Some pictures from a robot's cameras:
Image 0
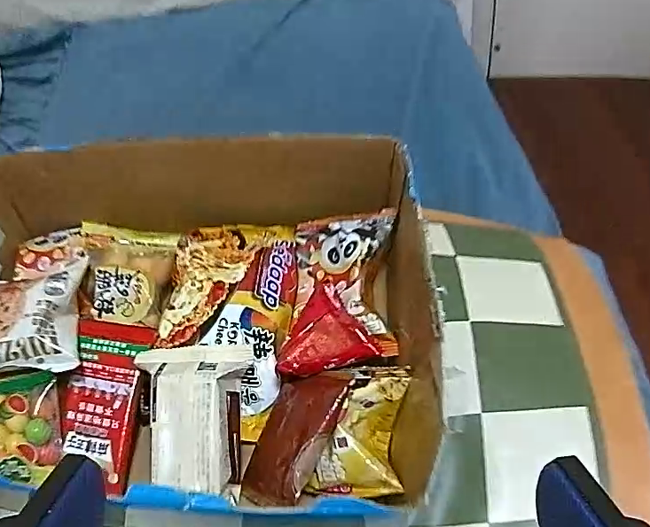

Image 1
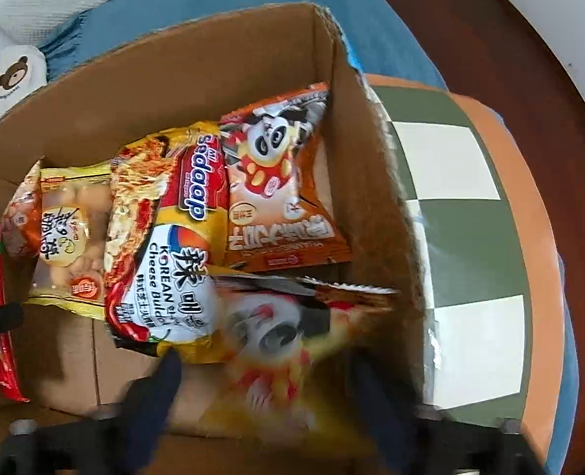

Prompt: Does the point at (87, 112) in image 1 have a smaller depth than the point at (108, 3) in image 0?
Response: yes

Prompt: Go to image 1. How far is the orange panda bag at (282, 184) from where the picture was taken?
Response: approx. 7 inches

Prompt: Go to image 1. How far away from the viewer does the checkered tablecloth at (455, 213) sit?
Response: approx. 9 inches

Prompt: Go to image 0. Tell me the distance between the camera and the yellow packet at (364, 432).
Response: approx. 14 inches

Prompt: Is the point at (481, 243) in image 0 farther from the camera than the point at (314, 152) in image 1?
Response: yes

